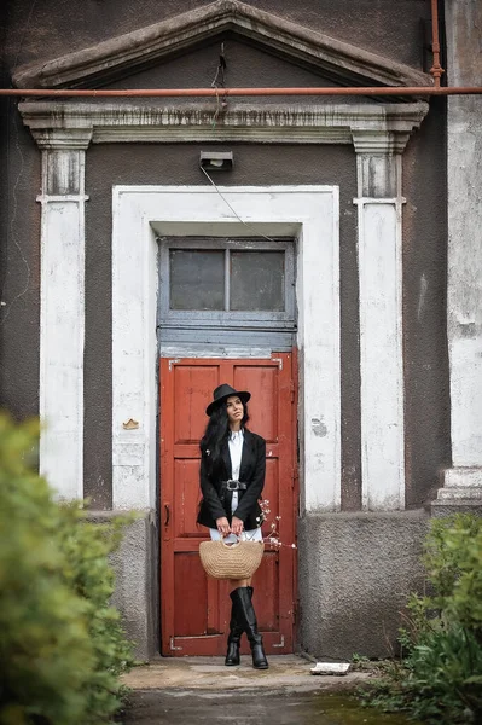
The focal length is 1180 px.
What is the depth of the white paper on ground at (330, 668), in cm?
801.6
